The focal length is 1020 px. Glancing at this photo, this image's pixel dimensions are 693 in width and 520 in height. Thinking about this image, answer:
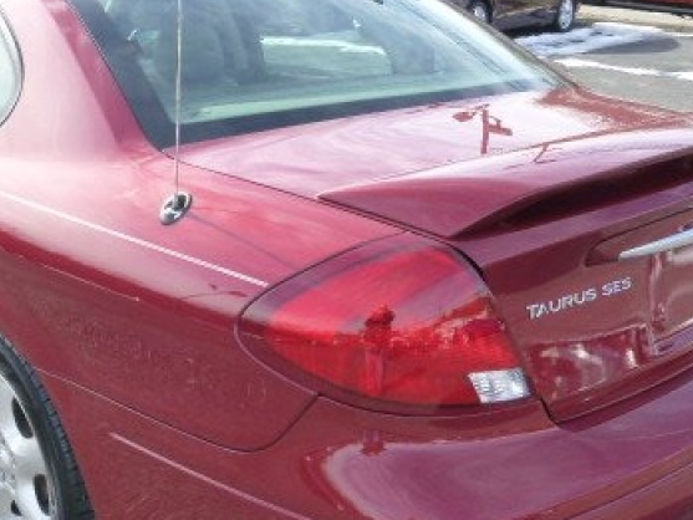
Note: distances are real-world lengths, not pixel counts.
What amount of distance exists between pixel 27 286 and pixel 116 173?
32 centimetres

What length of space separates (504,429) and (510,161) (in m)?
0.51

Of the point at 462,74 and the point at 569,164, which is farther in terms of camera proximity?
the point at 462,74

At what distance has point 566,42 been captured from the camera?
14.6m

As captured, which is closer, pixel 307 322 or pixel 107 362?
pixel 307 322

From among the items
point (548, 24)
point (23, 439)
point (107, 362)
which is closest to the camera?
point (107, 362)

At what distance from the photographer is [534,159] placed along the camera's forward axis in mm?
1949

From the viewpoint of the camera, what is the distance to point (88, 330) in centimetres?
205

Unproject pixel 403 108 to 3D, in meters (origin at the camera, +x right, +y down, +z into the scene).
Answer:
(0.13, -0.36, 2.48)

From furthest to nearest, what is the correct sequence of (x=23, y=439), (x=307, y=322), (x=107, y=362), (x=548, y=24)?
(x=548, y=24) > (x=23, y=439) > (x=107, y=362) > (x=307, y=322)

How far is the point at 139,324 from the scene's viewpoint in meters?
1.94

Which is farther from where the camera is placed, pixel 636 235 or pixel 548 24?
pixel 548 24

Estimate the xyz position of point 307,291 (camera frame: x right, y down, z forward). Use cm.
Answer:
(-7, 5, 173)

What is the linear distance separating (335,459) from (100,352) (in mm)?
595

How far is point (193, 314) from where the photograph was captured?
184 cm

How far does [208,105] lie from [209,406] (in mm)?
805

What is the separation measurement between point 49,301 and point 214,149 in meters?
0.48

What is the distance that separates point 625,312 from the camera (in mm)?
1995

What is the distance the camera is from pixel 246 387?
70.2 inches

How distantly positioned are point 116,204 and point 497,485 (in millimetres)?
936

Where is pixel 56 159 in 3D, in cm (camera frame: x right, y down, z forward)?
(-65, -22, 224)

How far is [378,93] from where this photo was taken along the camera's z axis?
257 cm

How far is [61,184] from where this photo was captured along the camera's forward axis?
219 cm
